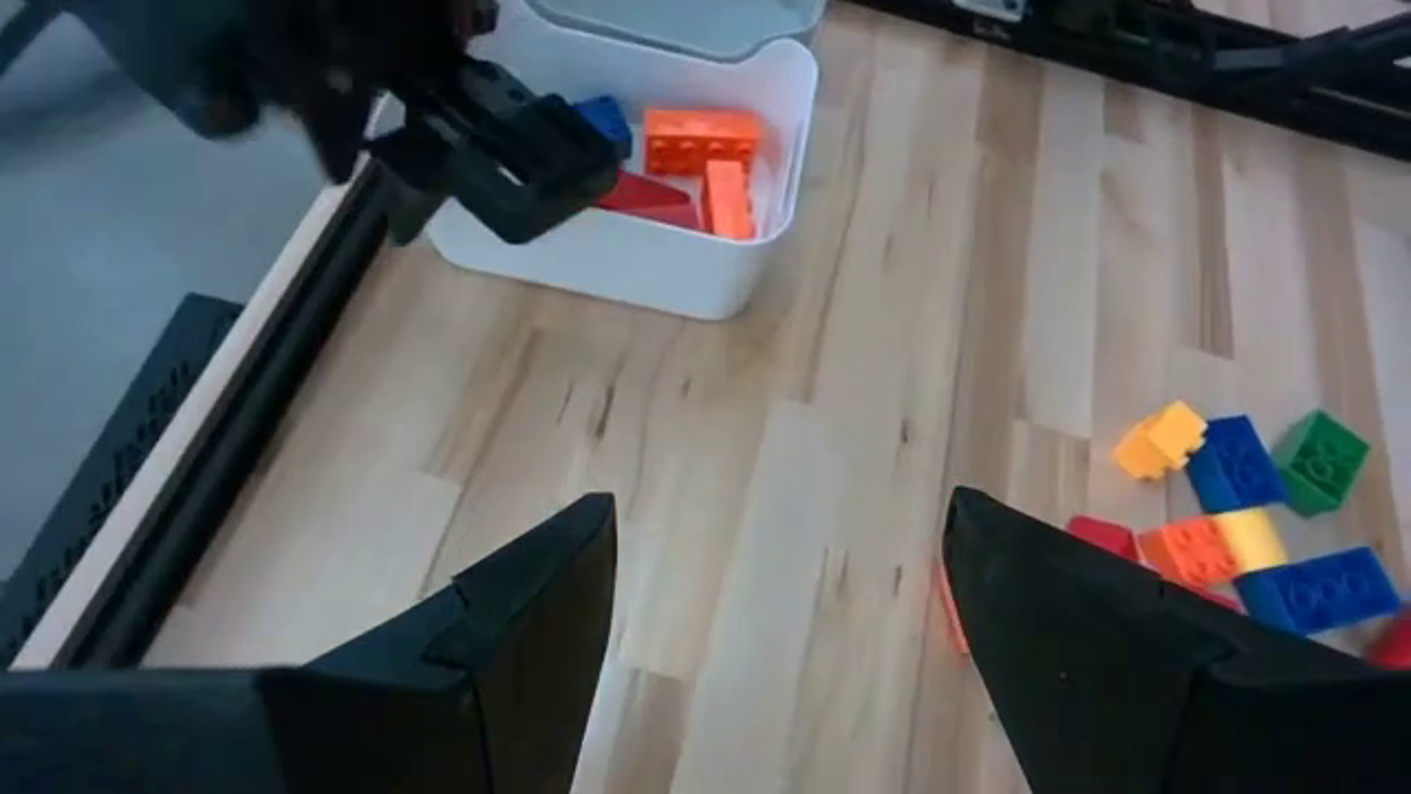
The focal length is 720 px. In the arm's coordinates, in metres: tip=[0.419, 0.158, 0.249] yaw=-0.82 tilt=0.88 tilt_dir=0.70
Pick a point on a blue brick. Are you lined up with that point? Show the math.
Blue brick: at (1310, 596)
Where the gripper would land, going straight down: (703, 714)
Error right in the image ≈ 0.293 m
Error up in the image ≈ 0.052 m
Image right, in the arm's axes = (cos(yaw), sin(yaw)) = (cos(-0.82), sin(-0.82)) = (0.682, -0.731)
Image up, in the arm's axes = (-sin(yaw), cos(yaw)) = (0.731, 0.682)
Move = error right · image right + error up · image up = 0.293 · (0.682, -0.731) + 0.052 · (0.731, 0.682) = (0.238, -0.179) m
Target = tip + move = (0.419, 0.158) + (0.238, -0.179) = (0.657, -0.021) m
Length of the move = √(0.238² + (-0.179)²) = 0.298 m
Lined up (within 0.02 m)? 0.298 ≥ 0.02, so no
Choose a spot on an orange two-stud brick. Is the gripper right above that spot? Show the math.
Orange two-stud brick: at (728, 210)
Where the gripper would land, going straight down: (703, 714)
Error right in the image ≈ 0.009 m
Error up in the image ≈ 0.240 m
Image right, in the arm's axes = (cos(yaw), sin(yaw)) = (cos(-0.82), sin(-0.82)) = (0.682, -0.731)
Image up, in the arm's axes = (-sin(yaw), cos(yaw)) = (0.731, 0.682)
Move = error right · image right + error up · image up = 0.009 · (0.682, -0.731) + 0.240 · (0.731, 0.682) = (0.182, 0.157) m
Target = tip + move = (0.419, 0.158) + (0.182, 0.157) = (0.601, 0.315) m
Length of the move = √(0.182² + 0.157²) = 0.240 m
Lined up (within 0.02 m)? 0.240 ≥ 0.02, so no
